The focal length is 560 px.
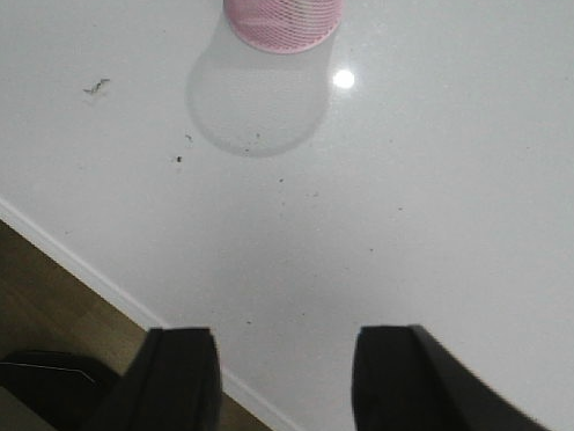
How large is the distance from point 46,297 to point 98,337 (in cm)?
13.5

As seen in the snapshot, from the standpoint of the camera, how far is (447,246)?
0.330m

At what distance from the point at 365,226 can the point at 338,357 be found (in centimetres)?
7.7

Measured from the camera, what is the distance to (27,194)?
343 mm

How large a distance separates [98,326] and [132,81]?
812 mm

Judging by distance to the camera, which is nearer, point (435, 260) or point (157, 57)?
point (435, 260)

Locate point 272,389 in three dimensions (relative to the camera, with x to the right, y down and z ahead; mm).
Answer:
(-8, 93, 304)

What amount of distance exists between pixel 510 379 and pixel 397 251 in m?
0.090

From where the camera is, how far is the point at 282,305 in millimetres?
319

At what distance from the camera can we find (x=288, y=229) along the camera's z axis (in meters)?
0.334

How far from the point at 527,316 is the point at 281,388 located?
0.141 metres

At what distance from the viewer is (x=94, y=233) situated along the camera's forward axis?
0.334 meters

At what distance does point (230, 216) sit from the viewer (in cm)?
33.7

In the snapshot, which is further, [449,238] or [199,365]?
[449,238]

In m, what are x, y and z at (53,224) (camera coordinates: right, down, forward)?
(-0.138, 0.005, 0.336)

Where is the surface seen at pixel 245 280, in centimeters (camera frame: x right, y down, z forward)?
(-2.4, 3.8, 32.4)

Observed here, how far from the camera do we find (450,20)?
0.382 meters

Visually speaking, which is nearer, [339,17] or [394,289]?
[394,289]

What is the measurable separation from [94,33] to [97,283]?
0.564ft

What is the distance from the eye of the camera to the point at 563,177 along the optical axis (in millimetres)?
344

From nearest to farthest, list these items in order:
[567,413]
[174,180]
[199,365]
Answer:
[199,365] < [567,413] < [174,180]

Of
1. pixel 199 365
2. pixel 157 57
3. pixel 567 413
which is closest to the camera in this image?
pixel 199 365

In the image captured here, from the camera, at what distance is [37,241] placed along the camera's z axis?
333 millimetres
